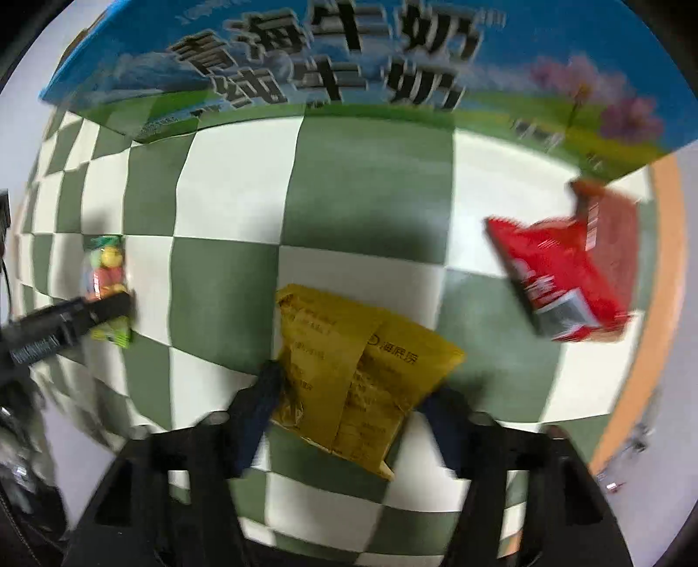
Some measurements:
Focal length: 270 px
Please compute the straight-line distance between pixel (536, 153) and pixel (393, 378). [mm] It's about 143 mm.
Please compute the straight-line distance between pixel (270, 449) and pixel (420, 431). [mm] It's about 92 mm.
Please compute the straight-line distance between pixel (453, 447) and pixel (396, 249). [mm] It's about 88 mm.
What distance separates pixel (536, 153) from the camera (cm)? 11 cm, roughly.
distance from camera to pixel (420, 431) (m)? 0.13 m, roughly.
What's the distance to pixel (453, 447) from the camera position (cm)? It's roughly 7 cm from the lens.
